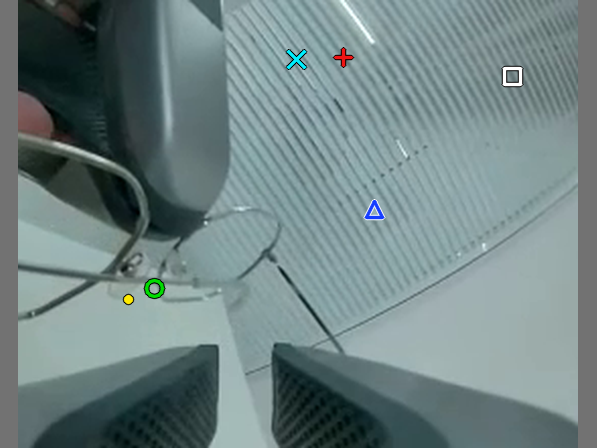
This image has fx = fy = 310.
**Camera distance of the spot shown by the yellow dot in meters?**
0.451

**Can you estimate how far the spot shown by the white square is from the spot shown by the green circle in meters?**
0.901

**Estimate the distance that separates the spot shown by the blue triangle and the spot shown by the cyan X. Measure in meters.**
0.369

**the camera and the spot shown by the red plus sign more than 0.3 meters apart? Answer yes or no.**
Yes.

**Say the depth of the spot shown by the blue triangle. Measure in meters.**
0.702

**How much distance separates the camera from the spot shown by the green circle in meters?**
0.523

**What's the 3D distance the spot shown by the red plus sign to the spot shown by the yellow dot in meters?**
0.616

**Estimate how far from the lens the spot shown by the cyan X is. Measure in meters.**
0.578

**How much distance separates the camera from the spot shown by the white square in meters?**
0.616

